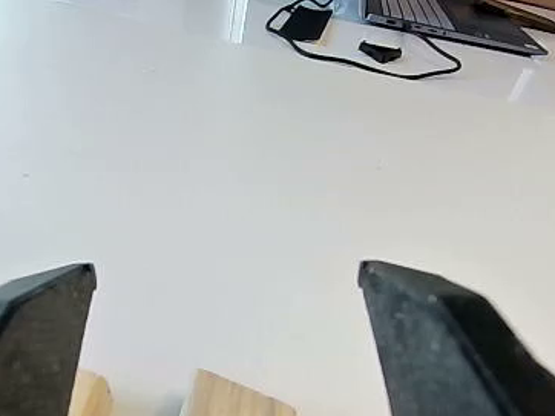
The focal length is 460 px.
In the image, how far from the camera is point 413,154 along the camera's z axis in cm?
34.0

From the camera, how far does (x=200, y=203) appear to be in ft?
0.802

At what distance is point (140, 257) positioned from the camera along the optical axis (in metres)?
0.203

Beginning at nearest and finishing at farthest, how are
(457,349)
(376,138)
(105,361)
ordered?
(457,349) → (105,361) → (376,138)

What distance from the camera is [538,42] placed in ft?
2.330

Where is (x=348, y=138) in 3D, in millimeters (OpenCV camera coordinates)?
(50, -48, 339)

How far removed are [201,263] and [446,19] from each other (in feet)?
1.974

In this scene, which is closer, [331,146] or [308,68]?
[331,146]

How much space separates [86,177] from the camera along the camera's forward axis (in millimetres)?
243

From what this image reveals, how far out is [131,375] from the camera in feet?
0.511

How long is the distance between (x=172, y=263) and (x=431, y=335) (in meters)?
0.150

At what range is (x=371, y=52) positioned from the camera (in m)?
0.505

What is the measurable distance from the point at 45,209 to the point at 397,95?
0.315m

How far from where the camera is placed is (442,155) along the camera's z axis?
1.137 ft

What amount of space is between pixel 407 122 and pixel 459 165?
0.063m

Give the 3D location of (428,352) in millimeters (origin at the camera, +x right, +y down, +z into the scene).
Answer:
(23, 22, 72)

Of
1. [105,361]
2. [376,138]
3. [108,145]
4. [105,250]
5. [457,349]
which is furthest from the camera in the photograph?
[376,138]

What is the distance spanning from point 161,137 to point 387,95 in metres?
0.217

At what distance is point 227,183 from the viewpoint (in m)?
0.264

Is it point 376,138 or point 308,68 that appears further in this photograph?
point 308,68

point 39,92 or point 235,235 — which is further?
point 39,92

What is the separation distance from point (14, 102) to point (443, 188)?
0.278 metres

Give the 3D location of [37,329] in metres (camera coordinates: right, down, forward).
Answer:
(-0.039, 0.020, 0.072)
